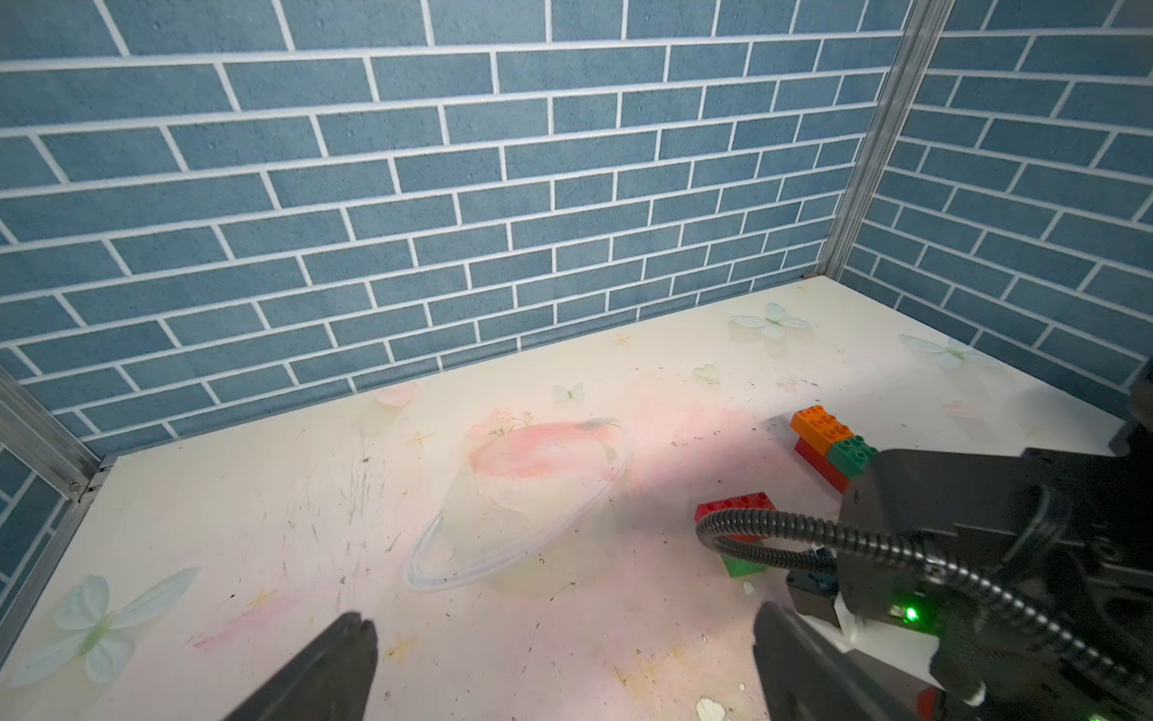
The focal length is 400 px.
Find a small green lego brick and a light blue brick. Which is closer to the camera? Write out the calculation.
Small green lego brick: pixel (850, 454), depth: about 38.5 cm
Light blue brick: pixel (518, 118), depth: about 45.5 cm
Compare the depths: 38.5 < 45.5
Answer: small green lego brick
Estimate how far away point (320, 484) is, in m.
0.426
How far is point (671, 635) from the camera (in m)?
0.312
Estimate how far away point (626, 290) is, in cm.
64.4
